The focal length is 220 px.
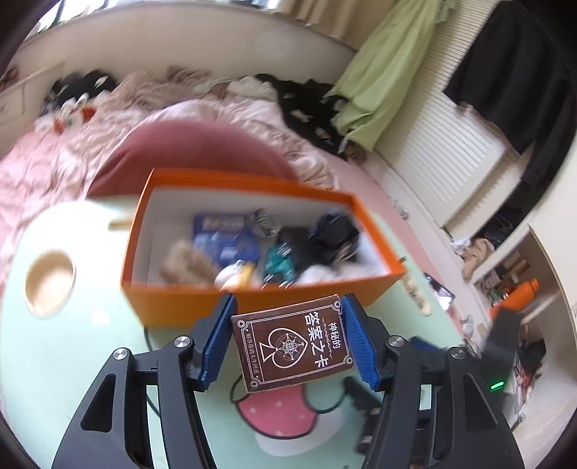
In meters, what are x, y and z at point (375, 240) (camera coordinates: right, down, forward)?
(0.103, -0.002, 0.245)

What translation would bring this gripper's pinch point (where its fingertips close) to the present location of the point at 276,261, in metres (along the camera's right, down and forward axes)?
(-0.010, -0.016, 0.085)

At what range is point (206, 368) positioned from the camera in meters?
0.066

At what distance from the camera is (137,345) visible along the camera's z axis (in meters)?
0.136

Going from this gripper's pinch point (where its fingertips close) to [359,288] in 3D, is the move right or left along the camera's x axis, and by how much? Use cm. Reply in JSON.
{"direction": "right", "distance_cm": 6.5}

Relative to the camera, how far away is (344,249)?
228 millimetres

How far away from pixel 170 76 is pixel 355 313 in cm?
127.5

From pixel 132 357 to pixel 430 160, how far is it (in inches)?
40.28

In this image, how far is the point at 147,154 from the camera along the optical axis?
227 mm

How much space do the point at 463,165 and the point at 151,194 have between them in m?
0.934

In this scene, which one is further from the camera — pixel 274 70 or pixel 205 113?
pixel 274 70

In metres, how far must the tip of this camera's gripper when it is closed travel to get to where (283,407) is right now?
0.100

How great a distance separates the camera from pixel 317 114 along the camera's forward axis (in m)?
1.069

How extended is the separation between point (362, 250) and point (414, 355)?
20.2 cm

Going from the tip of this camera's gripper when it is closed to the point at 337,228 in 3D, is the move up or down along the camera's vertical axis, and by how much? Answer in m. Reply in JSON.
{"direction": "up", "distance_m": 0.049}

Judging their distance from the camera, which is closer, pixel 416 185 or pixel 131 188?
pixel 131 188

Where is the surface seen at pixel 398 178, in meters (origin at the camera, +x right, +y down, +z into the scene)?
(0.511, -0.290, 0.896)

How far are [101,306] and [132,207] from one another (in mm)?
135

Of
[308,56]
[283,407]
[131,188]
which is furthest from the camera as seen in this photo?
[308,56]

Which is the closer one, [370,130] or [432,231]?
[432,231]

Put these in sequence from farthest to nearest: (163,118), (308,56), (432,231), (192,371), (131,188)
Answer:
(308,56) → (432,231) → (163,118) → (131,188) → (192,371)

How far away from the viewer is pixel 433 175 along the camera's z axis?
0.737 m

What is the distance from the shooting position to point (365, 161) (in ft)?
3.514

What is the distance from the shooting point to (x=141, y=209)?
15.7 centimetres

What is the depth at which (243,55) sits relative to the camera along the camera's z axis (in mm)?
885

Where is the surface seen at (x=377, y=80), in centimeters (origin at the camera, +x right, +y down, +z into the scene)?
(40.4, -72.2, 74.1)

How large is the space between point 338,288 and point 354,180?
81.2cm
